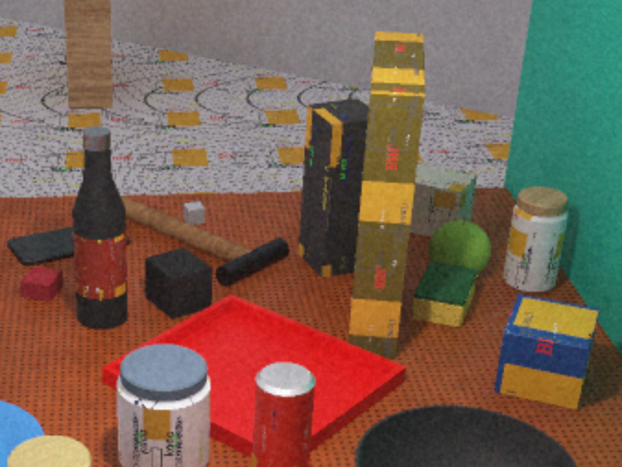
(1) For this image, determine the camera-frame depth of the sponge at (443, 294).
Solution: The sponge at (443, 294) sits about 4.8 ft away.
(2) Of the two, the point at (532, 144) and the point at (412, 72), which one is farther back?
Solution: The point at (532, 144), I'd say.
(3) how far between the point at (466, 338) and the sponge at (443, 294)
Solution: Best guess: 0.2 ft.
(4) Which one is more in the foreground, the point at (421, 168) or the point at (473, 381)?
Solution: It looks like the point at (473, 381) is nearer.
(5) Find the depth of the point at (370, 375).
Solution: About 4.4 ft from the camera.
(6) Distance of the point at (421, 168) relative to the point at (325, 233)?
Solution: Around 0.7 ft, point to point.
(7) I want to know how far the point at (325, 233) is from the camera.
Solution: 5.0 ft, roughly.
